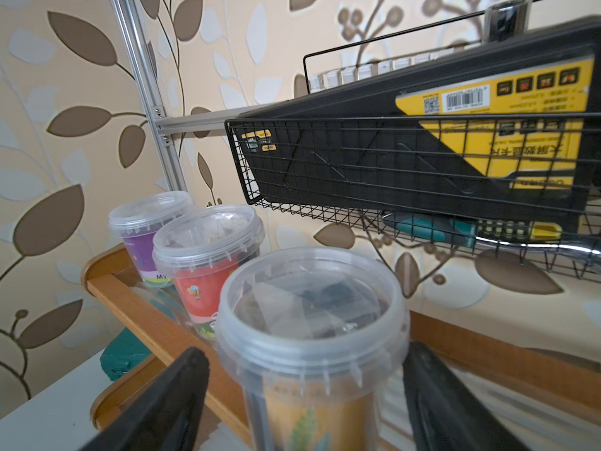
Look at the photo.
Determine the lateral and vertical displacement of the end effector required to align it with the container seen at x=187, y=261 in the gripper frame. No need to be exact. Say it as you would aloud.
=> six centimetres left, zero centimetres up
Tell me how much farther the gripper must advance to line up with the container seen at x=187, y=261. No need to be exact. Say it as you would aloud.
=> six centimetres
